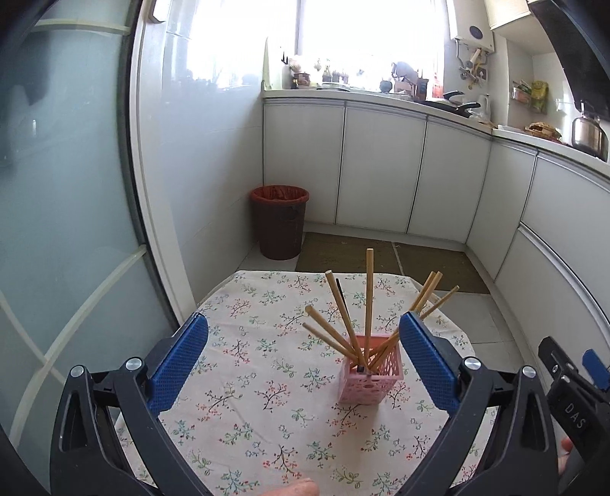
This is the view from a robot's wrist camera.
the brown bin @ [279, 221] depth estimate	99.4 centimeters
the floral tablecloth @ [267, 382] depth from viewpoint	33.7 centimeters
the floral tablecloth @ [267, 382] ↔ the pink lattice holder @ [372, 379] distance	17.6 centimeters
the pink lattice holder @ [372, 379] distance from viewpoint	25.2 centimeters
